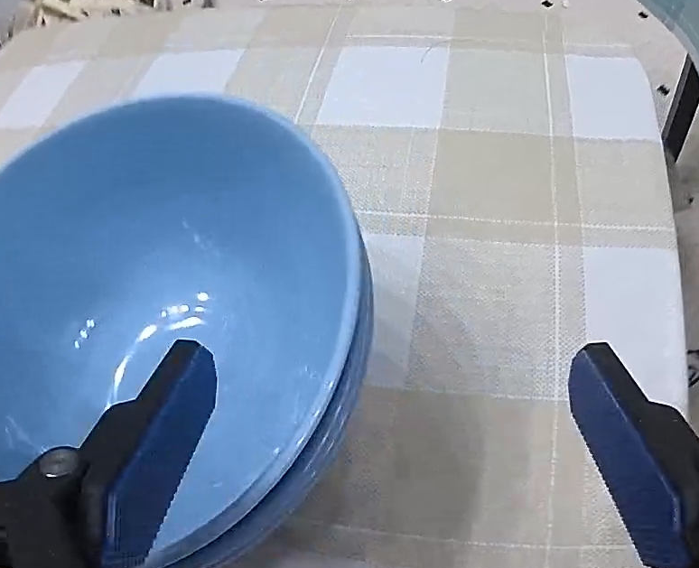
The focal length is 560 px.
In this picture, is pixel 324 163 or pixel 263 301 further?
pixel 263 301

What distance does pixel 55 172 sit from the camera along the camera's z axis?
0.649 ft

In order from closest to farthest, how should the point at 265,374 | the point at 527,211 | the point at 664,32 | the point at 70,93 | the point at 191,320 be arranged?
the point at 265,374 < the point at 191,320 < the point at 527,211 < the point at 70,93 < the point at 664,32

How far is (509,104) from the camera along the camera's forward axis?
0.298 metres

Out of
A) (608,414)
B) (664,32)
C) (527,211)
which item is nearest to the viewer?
(608,414)

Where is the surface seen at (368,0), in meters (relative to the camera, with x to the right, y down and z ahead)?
(0.030, -0.547, 0.976)

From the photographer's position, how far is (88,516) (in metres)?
0.068

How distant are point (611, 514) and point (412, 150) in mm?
206

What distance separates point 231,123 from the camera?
0.184 meters

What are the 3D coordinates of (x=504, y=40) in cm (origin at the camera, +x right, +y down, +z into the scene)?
(10.1, -15.9, 32.9)

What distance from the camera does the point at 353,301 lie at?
13.3 cm

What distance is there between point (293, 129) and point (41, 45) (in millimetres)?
424

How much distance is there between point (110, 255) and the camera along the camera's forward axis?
0.717 feet

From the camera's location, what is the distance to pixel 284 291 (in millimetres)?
197

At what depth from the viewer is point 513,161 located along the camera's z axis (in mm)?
277

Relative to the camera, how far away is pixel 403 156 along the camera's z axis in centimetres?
29.0

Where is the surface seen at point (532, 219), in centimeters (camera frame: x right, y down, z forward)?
(8.8, -3.0, 25.7)

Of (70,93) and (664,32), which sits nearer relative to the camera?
(70,93)

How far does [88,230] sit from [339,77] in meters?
0.192

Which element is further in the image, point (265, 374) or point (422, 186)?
point (422, 186)

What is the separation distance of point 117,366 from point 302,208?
109mm

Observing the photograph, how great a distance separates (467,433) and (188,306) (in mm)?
124
